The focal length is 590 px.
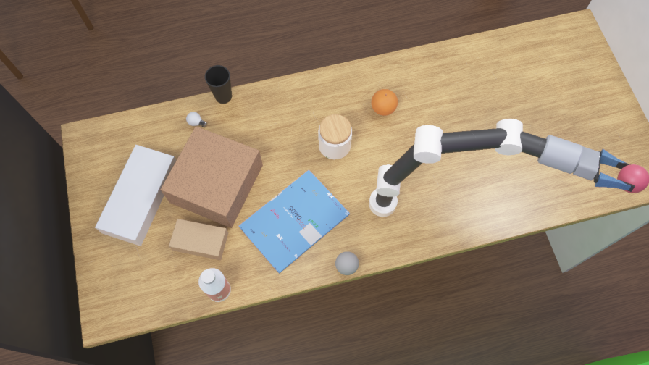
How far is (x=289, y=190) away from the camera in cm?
150.5

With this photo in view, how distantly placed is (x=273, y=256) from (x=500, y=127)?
0.613m

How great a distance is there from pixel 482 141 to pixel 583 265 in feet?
4.594

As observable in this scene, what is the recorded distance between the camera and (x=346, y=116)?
1595 millimetres

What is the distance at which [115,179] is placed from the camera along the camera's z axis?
5.010 ft

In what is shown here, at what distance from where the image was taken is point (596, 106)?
5.273ft

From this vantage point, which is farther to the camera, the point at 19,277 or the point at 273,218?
the point at 273,218

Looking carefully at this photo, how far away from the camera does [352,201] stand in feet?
4.937

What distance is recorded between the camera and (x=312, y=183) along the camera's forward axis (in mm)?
1512

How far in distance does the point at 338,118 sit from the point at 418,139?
37.2 centimetres

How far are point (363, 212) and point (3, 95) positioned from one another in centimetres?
90.6

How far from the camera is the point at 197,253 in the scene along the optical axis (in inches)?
56.34

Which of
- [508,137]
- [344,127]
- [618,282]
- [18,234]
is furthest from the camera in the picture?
[618,282]

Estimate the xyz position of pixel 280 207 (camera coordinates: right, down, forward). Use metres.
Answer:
(-0.110, 0.063, 1.488)

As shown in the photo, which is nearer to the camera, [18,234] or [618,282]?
[18,234]

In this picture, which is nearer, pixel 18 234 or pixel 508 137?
pixel 508 137

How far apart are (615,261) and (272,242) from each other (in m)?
1.543

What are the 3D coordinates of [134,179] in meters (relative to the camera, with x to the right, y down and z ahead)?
(-0.474, -0.006, 1.471)

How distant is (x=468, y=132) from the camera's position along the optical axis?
3.844 ft

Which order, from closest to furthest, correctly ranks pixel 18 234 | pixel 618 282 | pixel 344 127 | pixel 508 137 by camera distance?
pixel 508 137 → pixel 18 234 → pixel 344 127 → pixel 618 282

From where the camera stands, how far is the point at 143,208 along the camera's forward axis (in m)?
1.444

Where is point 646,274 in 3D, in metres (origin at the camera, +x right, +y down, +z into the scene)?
(1.254, 0.357, 2.300)

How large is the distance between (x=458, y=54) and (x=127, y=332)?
1138mm
